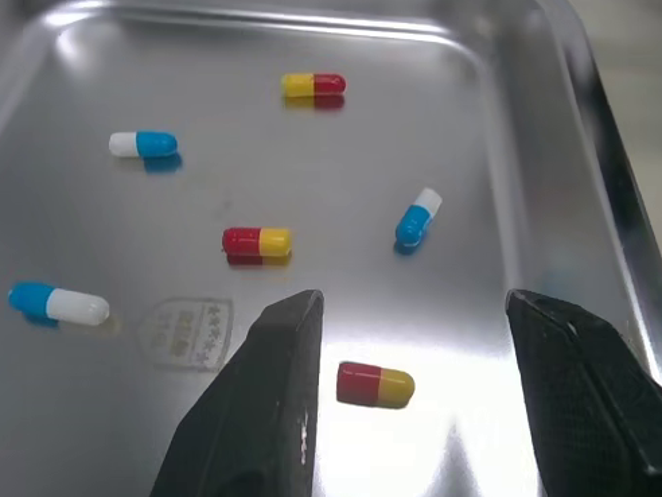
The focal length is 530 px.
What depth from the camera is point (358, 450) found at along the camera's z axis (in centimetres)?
11.7

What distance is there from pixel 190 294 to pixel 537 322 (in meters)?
0.092

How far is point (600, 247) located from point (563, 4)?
0.320 feet

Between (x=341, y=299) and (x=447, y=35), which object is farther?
(x=447, y=35)

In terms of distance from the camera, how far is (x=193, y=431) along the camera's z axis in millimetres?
66

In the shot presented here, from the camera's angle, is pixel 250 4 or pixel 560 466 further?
pixel 250 4

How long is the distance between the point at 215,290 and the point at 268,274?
1.4 centimetres

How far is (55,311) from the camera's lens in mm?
134

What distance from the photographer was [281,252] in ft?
0.467

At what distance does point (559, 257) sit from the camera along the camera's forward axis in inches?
5.28

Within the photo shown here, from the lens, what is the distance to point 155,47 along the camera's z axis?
19.8cm

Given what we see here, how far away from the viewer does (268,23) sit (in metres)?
0.207

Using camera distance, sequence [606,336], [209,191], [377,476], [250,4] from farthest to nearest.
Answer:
[250,4]
[209,191]
[377,476]
[606,336]

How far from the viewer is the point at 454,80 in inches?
7.36

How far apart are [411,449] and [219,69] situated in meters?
0.143

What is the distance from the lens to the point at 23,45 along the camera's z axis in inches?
7.62

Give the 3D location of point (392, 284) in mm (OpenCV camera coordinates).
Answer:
(17, 10, 142)

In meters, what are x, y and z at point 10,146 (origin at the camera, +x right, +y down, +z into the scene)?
(-0.099, -0.032, 0.170)

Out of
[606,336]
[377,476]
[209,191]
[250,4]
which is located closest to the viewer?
[606,336]

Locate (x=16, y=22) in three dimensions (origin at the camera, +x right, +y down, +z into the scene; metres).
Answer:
(-0.110, -0.080, 0.194)

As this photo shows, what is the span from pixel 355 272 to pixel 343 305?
0.034 ft

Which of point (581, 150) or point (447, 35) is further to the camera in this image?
point (447, 35)

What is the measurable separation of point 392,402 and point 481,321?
0.107 feet
